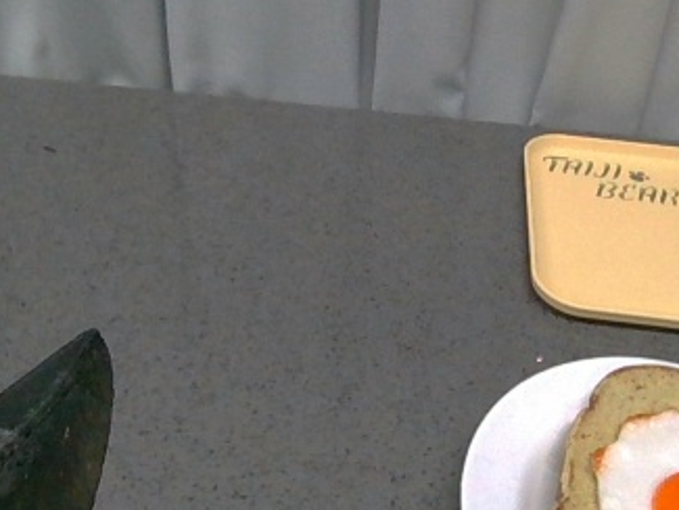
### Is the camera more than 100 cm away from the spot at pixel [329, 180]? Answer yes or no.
no

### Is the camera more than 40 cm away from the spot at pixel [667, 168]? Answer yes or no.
yes

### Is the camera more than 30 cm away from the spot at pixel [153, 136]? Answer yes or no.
yes

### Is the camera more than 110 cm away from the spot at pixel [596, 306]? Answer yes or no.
no

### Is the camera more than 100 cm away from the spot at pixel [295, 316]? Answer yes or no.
no

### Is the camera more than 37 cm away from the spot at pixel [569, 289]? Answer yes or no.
yes

